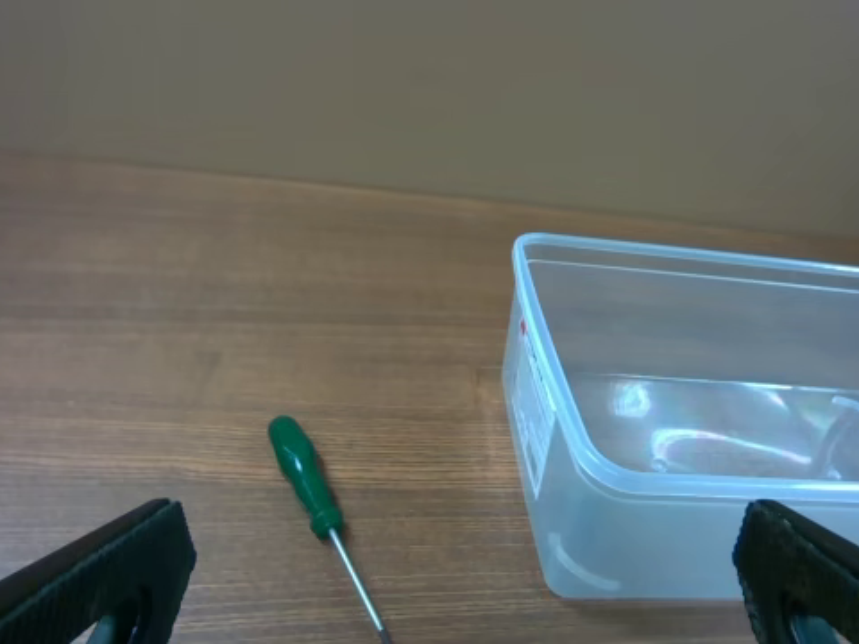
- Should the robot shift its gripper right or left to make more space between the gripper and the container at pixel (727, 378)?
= left
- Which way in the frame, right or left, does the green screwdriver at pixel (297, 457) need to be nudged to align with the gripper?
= right
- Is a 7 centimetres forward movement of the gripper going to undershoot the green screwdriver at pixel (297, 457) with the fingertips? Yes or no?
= yes
